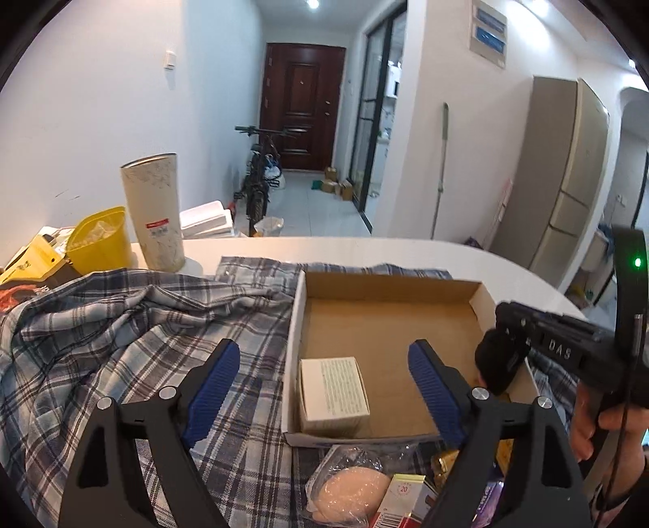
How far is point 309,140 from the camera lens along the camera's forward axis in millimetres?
3533

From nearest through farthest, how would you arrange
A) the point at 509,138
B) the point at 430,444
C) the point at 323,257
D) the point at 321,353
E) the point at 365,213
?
the point at 430,444 → the point at 321,353 → the point at 323,257 → the point at 509,138 → the point at 365,213

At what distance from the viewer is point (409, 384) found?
0.704 feet

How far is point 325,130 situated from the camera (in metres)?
3.469

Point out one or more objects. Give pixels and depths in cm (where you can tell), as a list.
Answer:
- red-and-white printed packet (400,500)
- crumpled blue-grey plaid cotton shirt (122,325): 19.4 cm

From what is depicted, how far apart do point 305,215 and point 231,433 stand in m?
2.361

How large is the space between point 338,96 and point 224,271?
12.890 feet

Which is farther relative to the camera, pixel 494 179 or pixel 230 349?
pixel 494 179

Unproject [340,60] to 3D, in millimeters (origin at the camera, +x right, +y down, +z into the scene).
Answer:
(253, -3251, 2751)

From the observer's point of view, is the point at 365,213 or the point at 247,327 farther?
the point at 365,213

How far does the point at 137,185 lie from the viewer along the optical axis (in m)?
0.228

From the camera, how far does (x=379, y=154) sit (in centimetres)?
240.4

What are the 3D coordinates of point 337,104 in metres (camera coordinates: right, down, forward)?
(0.207, -2.620, 3.225)

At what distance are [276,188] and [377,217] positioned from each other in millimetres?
1710

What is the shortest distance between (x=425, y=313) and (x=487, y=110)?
1.629 meters

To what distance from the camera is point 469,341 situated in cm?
25.5

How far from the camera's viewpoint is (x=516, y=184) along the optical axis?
1.338 meters

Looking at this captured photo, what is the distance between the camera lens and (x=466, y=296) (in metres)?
0.298
